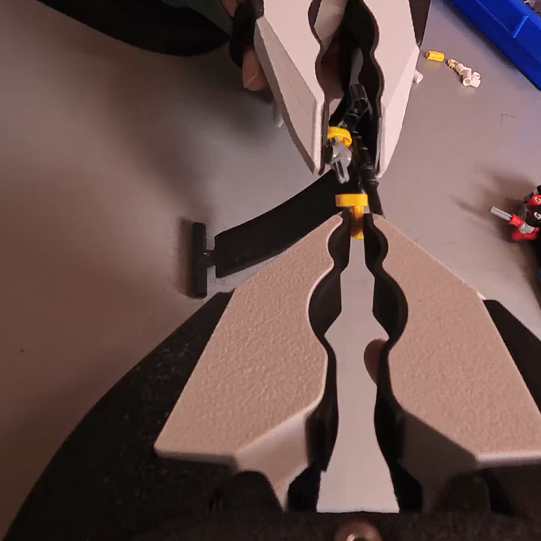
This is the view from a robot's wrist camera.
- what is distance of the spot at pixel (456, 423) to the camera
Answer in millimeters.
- 64 millimeters
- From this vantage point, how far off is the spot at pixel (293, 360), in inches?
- 3.2 inches
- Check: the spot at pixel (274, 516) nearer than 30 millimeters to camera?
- No
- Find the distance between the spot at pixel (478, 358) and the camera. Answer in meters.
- 0.073 meters
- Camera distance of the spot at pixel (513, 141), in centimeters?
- 32.3 centimeters
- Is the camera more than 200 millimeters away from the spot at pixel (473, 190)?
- Yes
